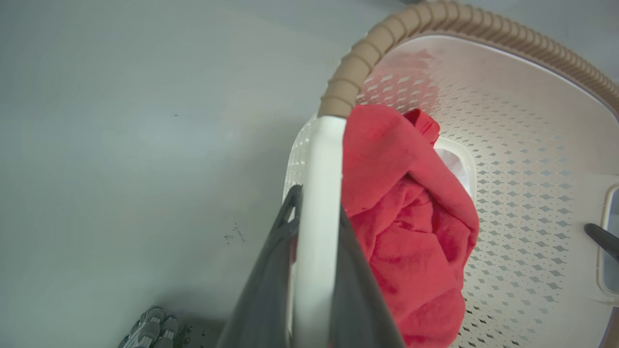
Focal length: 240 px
- How much distance separates the camera from the spot at pixel 550,203 (m)?
- 0.210 metres, roughly.
- How much distance separates the camera from the spot at pixel 504,230 (m)?
- Maybe 0.243 metres.
- Is distance camera to the spot at pixel 498,254 smaller than 0.4 metres?
- Yes.
- Depth to the spot at pixel 501,196, please. Report lengths in m.
- Approximately 0.246 metres.
- How much distance separates the camera from the spot at pixel 492,143 (m)?
- Roughly 0.231 metres.
